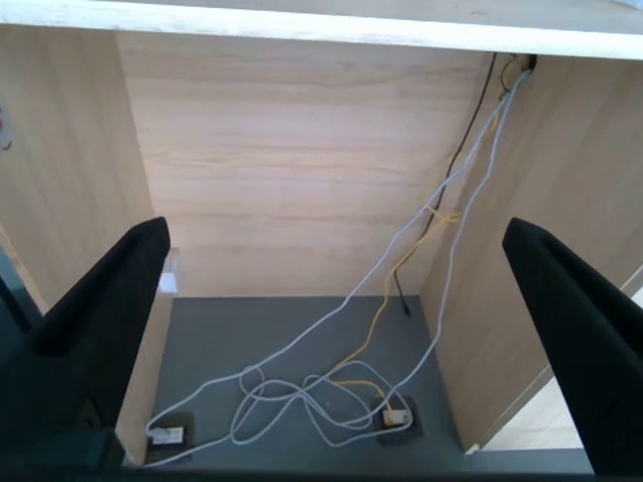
The actual distance between the surface at <277, 154> and the surface at <642, 34> is close to 0.73 metres.
Comparing the surface at <642, 34> with the surface at <243, 222>, the object at greater depth is the surface at <243, 222>.
Between the surface at <280, 234> and the surface at <277, 154>, the one closer to the camera is the surface at <277, 154>.
